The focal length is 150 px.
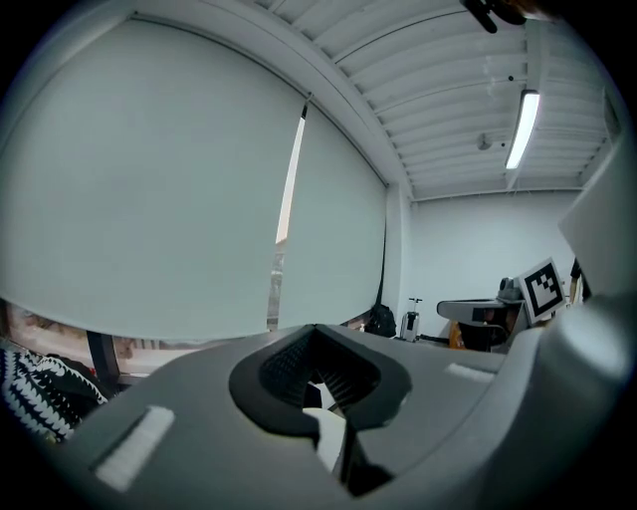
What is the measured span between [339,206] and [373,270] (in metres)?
0.96

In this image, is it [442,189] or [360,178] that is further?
[442,189]

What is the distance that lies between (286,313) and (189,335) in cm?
48.5

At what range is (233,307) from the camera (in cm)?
60.9

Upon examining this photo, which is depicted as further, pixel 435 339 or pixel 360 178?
pixel 435 339

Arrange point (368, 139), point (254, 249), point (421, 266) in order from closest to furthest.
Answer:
point (254, 249) < point (368, 139) < point (421, 266)

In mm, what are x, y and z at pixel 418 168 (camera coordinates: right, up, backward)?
(1735, 1371, -1978)

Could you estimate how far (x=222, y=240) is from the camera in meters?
0.59

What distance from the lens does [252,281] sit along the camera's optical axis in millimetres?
680

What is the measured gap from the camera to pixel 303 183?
0.92 meters

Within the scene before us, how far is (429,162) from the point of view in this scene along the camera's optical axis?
5.824 feet

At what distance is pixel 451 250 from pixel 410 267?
2.746 ft

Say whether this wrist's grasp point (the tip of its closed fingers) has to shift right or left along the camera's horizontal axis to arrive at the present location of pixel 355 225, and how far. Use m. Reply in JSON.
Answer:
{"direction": "right", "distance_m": 0.405}

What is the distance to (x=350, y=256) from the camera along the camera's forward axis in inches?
51.86

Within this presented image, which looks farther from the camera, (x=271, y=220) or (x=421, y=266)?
(x=421, y=266)

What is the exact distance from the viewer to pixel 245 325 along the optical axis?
0.64 m

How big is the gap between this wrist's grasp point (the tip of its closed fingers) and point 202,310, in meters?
0.64

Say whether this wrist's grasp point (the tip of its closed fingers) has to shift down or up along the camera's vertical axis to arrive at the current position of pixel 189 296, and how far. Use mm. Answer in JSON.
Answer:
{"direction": "down", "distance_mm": 121}

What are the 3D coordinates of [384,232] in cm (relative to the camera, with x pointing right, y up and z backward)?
(103.5, 28.4, -202.8)

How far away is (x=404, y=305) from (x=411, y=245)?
1.08m

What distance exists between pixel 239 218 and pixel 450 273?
3.13 metres

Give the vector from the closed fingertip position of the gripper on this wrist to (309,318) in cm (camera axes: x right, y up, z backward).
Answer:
(-3.1, -37.3, -81.2)

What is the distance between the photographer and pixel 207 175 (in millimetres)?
532

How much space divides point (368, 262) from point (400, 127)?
171.5 cm

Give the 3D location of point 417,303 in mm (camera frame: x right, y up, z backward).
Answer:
(1905, -929, -2331)

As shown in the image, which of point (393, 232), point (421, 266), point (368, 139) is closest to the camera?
point (368, 139)

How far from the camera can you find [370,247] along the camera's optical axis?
1657 mm
